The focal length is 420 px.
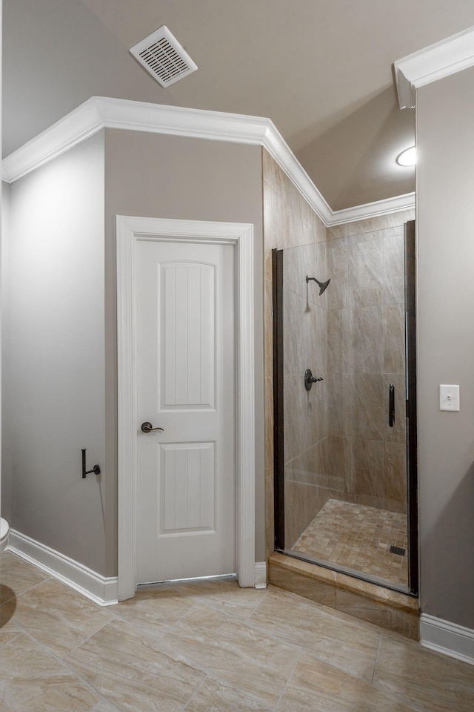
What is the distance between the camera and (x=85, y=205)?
2369 mm

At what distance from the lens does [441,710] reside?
5.20ft

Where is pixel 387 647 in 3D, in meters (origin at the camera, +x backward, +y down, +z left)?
(-1.90, 1.32, -0.68)

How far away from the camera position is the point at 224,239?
7.84ft

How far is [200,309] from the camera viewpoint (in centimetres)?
242

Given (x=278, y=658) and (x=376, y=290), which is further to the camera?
(x=376, y=290)

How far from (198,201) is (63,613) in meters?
2.30

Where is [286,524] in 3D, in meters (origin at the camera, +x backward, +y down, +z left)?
(-2.53, 1.02, -0.30)

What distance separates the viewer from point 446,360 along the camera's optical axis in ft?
6.29

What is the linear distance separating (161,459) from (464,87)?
2.36 meters

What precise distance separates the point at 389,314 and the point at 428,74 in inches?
44.3

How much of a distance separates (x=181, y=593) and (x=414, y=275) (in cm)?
207

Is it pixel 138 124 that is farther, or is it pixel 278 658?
pixel 138 124

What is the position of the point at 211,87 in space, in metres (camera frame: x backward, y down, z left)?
(-2.10, -1.34, 0.13)

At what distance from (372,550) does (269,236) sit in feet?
6.26

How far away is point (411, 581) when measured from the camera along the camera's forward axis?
6.63ft

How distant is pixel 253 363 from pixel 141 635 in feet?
4.74

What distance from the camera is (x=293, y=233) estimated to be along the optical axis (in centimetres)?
296

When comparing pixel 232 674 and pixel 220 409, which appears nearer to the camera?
pixel 232 674

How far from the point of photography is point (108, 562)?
2.25 meters

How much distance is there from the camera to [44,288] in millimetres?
2625
